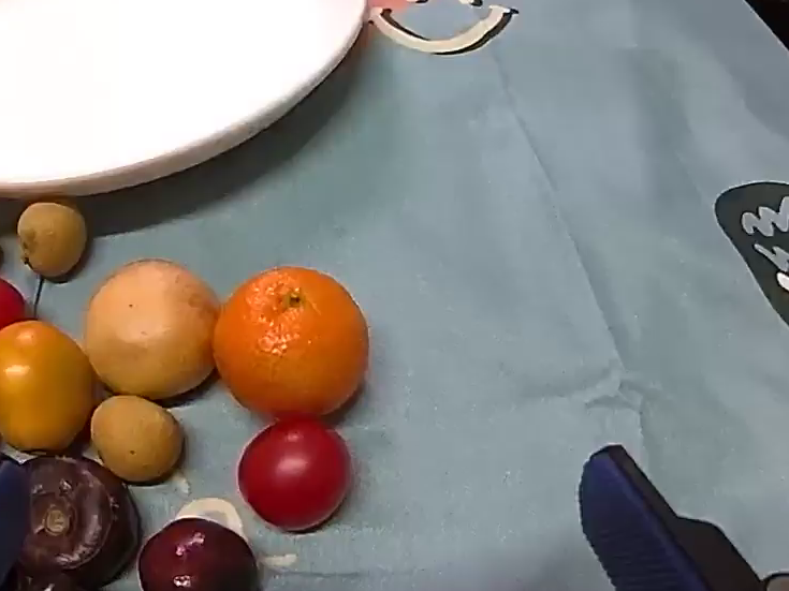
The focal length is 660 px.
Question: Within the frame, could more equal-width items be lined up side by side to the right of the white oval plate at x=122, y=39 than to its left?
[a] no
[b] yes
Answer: b

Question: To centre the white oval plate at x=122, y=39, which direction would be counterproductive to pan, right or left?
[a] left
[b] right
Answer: b

